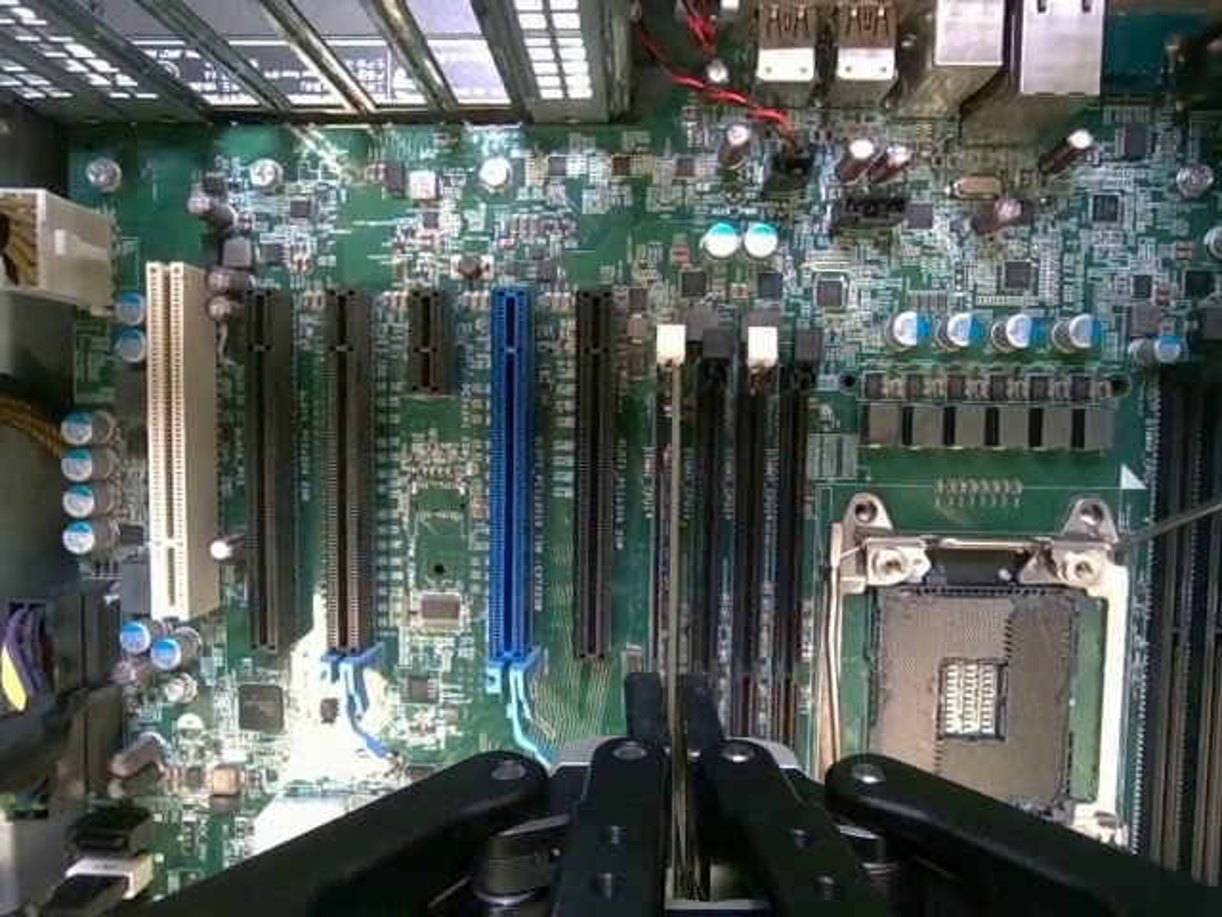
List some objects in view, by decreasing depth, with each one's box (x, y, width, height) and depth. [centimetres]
1. green motherboard: [73, 99, 1145, 793]; 18.5 cm
2. red wire: [636, 23, 162, 122]; 16.1 cm
3. red wire: [682, 0, 34, 57]; 15.6 cm

